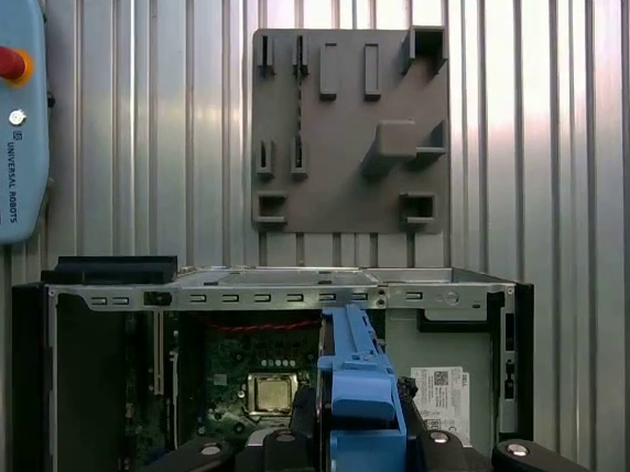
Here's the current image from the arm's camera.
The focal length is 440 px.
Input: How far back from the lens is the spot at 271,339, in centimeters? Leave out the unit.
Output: 45.3
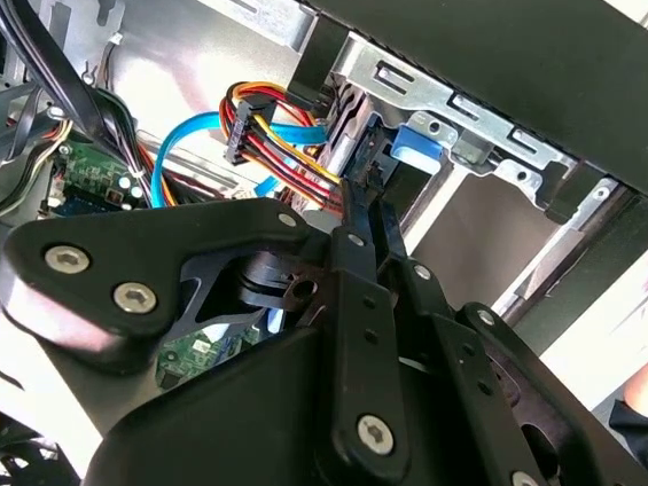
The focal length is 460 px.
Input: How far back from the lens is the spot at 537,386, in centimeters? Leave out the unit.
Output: 9.8
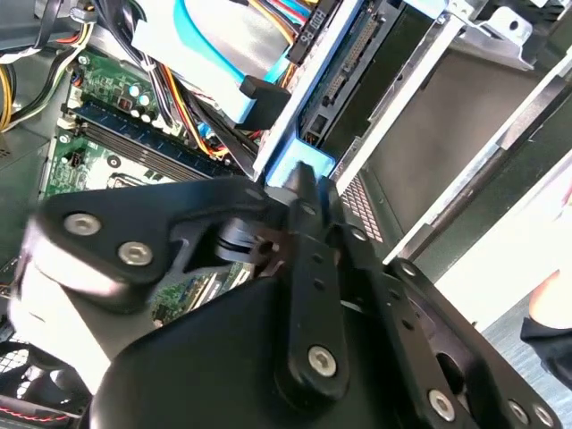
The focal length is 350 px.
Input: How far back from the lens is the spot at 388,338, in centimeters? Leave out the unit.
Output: 7.8
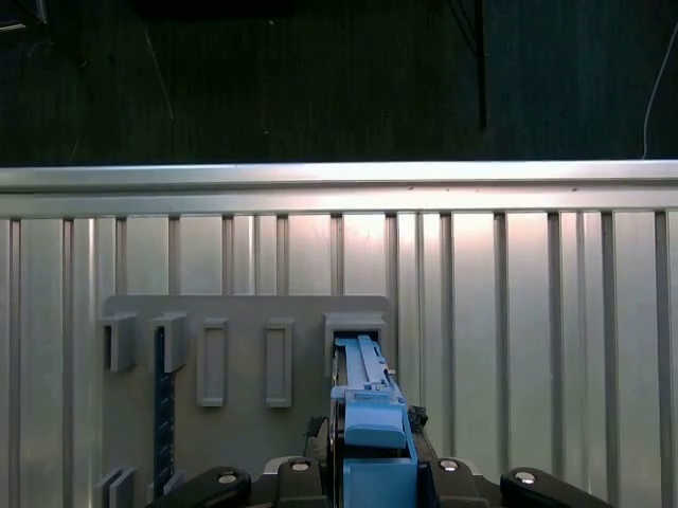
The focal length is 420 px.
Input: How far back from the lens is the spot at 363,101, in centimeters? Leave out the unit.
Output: 113.0
